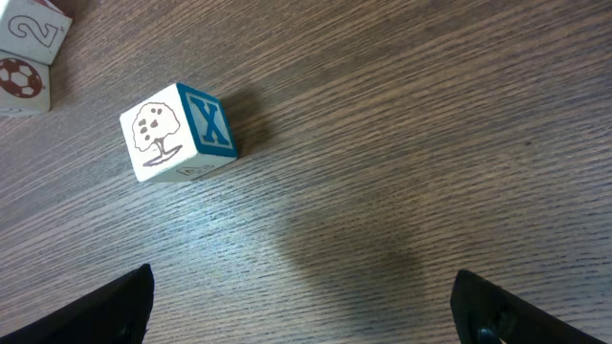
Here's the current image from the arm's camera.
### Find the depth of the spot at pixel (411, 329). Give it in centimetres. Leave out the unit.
11.7

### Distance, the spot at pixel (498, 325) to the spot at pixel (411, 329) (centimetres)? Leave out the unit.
4.9

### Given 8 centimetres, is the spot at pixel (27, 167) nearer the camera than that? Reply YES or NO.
NO

